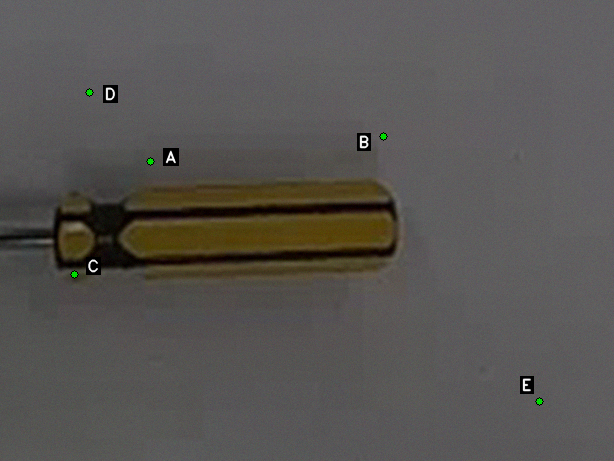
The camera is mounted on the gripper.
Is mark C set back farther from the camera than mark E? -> no
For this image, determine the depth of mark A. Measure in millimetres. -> 192 millimetres
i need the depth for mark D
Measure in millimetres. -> 188 millimetres
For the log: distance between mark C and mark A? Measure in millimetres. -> 34 millimetres
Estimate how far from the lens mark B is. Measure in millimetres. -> 204 millimetres
